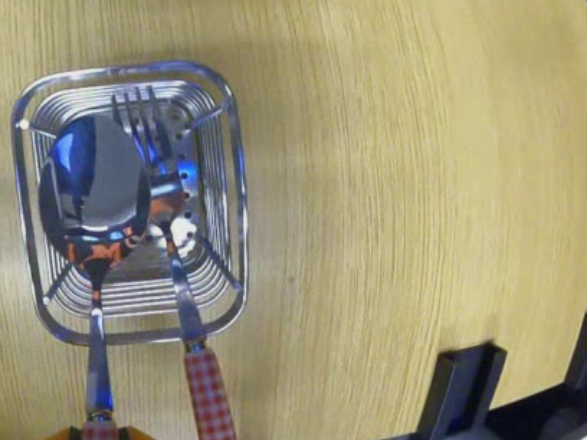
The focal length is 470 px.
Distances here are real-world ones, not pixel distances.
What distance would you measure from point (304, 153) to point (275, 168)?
0.063ft

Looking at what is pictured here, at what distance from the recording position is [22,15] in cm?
20.5

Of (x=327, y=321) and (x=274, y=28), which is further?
(x=327, y=321)

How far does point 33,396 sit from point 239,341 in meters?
0.132

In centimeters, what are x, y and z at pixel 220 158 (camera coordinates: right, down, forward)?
(-3.7, -3.6, 24.2)

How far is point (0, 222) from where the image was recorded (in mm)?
215

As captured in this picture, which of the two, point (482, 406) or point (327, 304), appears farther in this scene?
point (482, 406)

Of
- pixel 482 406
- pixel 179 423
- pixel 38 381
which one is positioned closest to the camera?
pixel 38 381

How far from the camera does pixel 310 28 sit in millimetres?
249

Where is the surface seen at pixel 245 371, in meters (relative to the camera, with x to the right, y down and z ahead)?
(-0.024, 0.103, 0.270)

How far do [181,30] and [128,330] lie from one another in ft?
0.637

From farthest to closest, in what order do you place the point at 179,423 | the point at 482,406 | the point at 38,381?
1. the point at 482,406
2. the point at 179,423
3. the point at 38,381

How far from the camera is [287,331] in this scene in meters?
0.272

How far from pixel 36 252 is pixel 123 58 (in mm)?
130

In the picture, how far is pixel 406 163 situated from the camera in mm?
275

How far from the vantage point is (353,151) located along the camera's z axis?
26.5cm

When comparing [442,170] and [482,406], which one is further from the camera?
[482,406]

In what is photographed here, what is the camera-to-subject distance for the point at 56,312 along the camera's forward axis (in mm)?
231

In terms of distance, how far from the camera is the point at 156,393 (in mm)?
257

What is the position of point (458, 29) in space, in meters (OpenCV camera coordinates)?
(0.121, -0.137, 0.275)

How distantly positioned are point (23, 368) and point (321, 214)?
20.1cm

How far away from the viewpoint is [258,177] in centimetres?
25.2

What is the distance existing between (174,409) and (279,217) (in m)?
0.146
